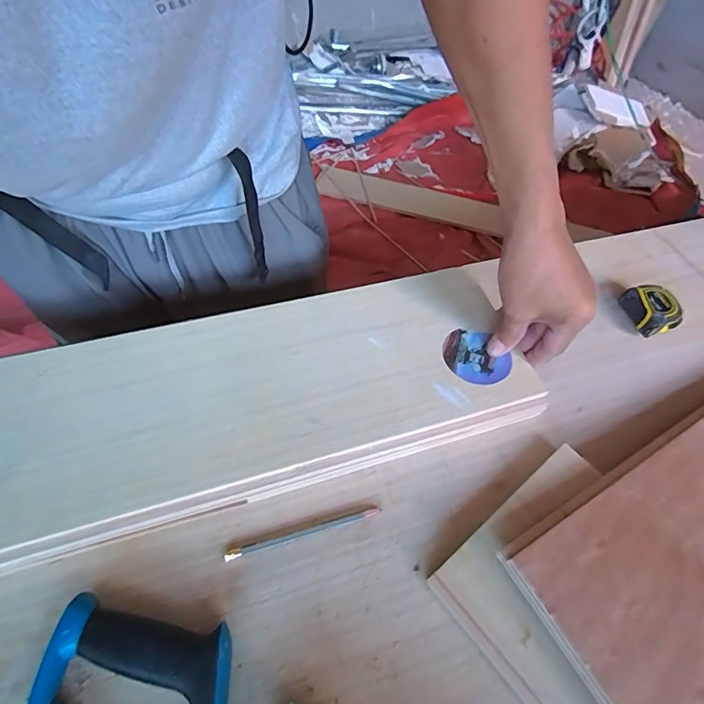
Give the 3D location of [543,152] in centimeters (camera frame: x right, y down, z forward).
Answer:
(14.9, -15.6, 34.9)

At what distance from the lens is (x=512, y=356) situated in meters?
0.462

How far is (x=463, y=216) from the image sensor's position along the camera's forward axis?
72.96 inches

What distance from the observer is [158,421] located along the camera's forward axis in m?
0.395

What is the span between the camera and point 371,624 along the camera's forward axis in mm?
348

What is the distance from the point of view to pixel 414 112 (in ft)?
7.278

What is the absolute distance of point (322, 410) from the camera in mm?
413

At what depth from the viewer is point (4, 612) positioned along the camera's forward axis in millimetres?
334

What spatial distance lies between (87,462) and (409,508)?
276 millimetres

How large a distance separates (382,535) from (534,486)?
14.4 centimetres

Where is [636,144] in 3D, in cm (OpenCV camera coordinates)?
(125.3, -91.4, 196.6)

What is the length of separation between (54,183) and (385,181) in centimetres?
179.9

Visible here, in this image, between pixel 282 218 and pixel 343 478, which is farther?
pixel 282 218

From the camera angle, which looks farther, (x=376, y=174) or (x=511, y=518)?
(x=376, y=174)

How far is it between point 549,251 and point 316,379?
0.235 meters

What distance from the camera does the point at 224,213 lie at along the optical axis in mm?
510

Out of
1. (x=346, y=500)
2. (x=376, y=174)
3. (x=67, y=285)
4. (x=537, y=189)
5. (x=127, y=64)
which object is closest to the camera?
(x=127, y=64)

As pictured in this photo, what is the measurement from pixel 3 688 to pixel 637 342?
26.30 inches

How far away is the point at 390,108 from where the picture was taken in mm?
2223

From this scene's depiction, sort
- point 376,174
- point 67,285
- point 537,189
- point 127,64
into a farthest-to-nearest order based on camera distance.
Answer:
1. point 376,174
2. point 67,285
3. point 537,189
4. point 127,64

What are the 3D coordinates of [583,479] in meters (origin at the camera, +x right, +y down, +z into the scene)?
(0.213, 0.117, 0.408)

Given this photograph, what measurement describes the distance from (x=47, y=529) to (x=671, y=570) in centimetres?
47.7

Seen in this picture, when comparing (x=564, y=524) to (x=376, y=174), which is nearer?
(x=564, y=524)
